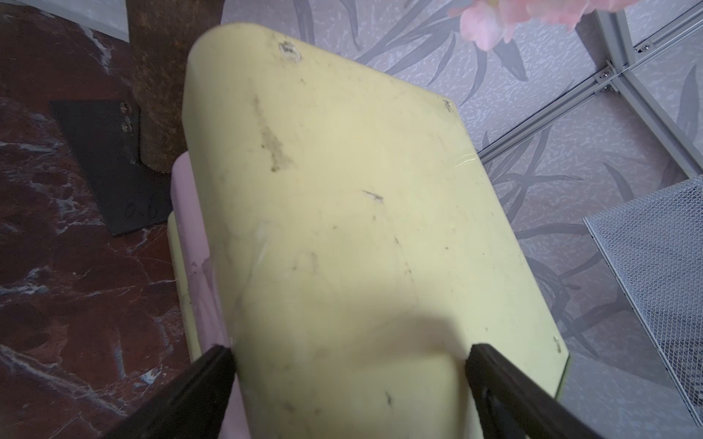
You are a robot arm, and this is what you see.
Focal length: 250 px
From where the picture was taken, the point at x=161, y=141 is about 23.0 centimeters away.
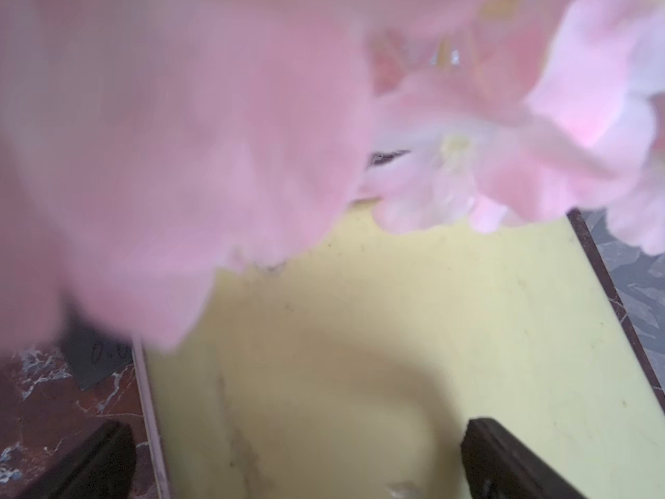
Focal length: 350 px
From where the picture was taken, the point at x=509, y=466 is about 8.0 centimeters away.
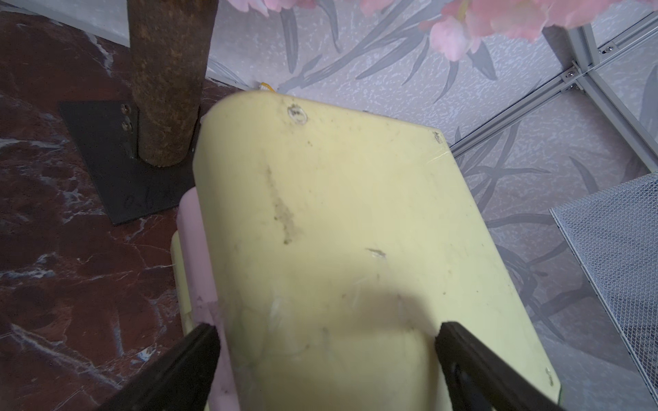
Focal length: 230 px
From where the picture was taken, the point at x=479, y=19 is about 11.8 centimeters away.
